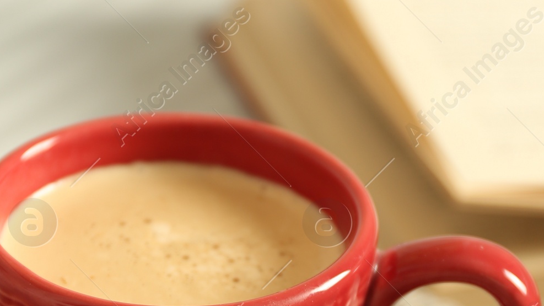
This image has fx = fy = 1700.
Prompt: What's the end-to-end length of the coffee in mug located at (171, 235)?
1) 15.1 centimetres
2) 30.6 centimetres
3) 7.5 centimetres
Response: 3

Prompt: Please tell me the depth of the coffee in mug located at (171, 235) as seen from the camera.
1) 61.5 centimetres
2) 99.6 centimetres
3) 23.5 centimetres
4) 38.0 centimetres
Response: 4

